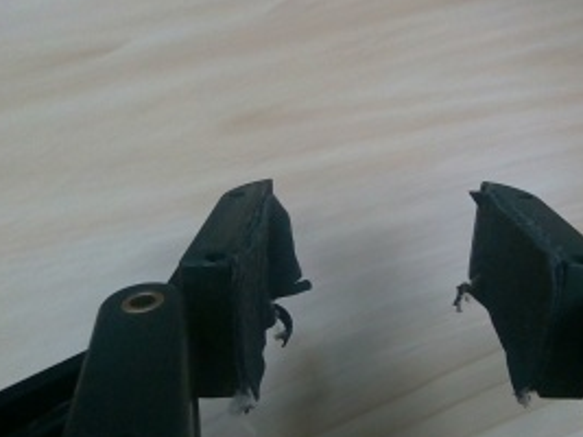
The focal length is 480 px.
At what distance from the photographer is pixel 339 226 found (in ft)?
0.489

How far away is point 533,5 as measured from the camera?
0.194 meters

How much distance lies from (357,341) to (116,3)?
6.93 inches

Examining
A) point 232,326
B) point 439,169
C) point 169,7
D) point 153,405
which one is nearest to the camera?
point 153,405

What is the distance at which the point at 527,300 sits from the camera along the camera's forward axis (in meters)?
0.077

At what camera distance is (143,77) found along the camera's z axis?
0.186 m

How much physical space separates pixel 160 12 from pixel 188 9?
12 mm

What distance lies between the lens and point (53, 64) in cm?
19.2

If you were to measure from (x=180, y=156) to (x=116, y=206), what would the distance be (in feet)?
0.087

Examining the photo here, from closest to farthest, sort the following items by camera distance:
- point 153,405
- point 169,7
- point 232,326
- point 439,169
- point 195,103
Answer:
point 153,405, point 232,326, point 439,169, point 195,103, point 169,7

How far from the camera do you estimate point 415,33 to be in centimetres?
18.9

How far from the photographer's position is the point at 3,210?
0.526 feet

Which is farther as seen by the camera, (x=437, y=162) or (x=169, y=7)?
(x=169, y=7)

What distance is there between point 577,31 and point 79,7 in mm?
212

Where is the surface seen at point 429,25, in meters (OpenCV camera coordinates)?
(0.058, -0.081, 0.192)

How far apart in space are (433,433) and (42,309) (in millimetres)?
114

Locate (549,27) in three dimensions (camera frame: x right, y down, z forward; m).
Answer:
(0.108, -0.080, 0.187)

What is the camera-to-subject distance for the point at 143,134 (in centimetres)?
17.2

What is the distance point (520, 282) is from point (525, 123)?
10.5cm

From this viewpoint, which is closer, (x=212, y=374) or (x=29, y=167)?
(x=212, y=374)

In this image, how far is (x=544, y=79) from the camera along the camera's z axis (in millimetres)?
173

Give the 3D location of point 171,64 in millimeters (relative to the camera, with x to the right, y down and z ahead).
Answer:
(-47, -60, 189)
